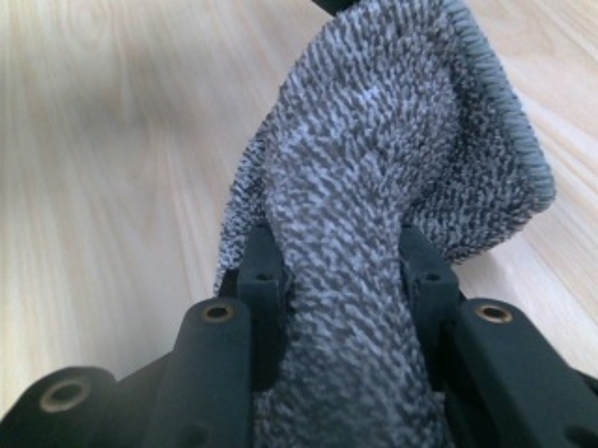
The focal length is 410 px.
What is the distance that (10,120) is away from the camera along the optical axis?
0.203m

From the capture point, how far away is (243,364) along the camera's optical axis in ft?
0.187

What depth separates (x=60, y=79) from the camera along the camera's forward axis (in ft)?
0.698

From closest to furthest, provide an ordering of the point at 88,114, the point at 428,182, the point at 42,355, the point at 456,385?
the point at 456,385 → the point at 428,182 → the point at 42,355 → the point at 88,114

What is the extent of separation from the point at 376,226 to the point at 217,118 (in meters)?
0.123

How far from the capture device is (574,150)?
5.76 inches

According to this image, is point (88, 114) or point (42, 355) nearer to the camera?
point (42, 355)

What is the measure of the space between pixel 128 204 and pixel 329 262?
0.387ft

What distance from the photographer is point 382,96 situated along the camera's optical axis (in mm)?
85

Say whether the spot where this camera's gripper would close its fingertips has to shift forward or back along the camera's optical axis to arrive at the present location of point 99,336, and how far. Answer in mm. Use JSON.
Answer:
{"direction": "forward", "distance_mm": 27}

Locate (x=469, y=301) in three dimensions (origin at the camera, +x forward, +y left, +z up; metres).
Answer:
(0.073, -0.031, -0.014)

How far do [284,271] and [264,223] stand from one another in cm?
2.1

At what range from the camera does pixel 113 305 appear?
14.5cm

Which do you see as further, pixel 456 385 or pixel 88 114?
pixel 88 114

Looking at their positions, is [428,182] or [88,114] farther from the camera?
[88,114]

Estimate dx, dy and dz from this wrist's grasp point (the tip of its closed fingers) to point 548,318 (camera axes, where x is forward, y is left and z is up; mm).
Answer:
(8, -66, -22)

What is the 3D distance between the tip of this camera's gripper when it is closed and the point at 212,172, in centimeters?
7.5

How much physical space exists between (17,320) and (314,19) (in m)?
0.187

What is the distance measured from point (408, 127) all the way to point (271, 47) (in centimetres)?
13.7

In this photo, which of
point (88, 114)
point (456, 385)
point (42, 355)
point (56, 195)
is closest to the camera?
point (456, 385)

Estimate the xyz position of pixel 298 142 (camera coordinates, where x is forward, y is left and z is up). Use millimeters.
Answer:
(87, 0, 17)

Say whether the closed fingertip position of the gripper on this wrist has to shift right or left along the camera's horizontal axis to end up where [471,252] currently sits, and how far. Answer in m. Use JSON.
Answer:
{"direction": "right", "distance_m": 0.036}

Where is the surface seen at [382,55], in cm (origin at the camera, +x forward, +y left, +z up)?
(8.5, -1.7, 3.5)

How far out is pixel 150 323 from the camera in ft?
0.457

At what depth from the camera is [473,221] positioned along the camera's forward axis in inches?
3.79

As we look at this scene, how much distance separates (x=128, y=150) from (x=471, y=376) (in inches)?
6.57

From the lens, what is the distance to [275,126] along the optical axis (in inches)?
3.60
